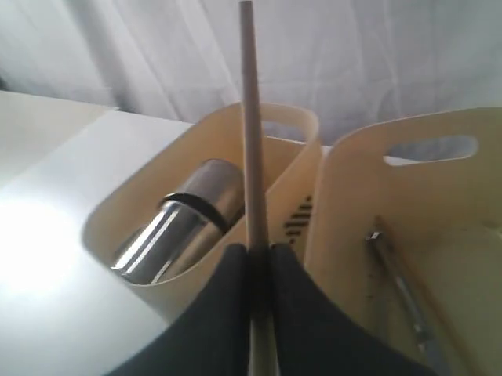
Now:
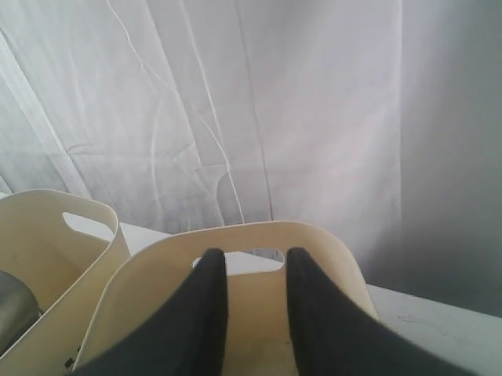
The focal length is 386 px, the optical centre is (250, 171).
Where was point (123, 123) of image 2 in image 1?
[291, 50]
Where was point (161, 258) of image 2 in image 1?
[361, 145]
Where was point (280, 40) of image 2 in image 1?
out of view
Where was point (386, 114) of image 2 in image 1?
out of view
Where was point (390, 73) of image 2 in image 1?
out of view
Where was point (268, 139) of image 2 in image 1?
[443, 48]
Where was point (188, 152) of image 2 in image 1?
[353, 71]
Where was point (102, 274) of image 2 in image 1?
[311, 158]
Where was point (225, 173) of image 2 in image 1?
[390, 88]
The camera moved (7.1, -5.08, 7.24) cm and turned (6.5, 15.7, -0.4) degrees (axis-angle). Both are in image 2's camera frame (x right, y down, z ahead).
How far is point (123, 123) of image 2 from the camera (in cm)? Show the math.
Same point in image 1: (291, 50)
Lens distortion: small
With the camera's turn undone = (291, 50) rotated by (-6.5, -15.7, 0.4) degrees = (185, 96)
Shift in x = 185 − 123 = 62 px
Pixels from centre = 185 − 250 = -65 px
Depth = (focal length × move right − pixels from centre × move ahead) / shift = (386 × 7.1 − (-65) × 7.24) / 62 = (2740.6 − (-470.6)) / 62 = 3211.2 / 62 = 51.8 cm
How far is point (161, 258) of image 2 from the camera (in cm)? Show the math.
Same point in image 1: (361, 145)
Lens distortion: small
With the camera's turn undone = (361, 145) rotated by (-6.5, -15.7, 0.4) degrees = (252, 190)
Shift in x = 252 − 161 = 91 px
Pixels from centre = 252 − 250 = 2 px
Depth = (focal length × move right − pixels from centre × move ahead) / shift = (386 × 7.1 − 2 × 7.24) / 91 = (2740.6 − 14.48) / 91 = 2726.12 / 91 = 30.0 cm
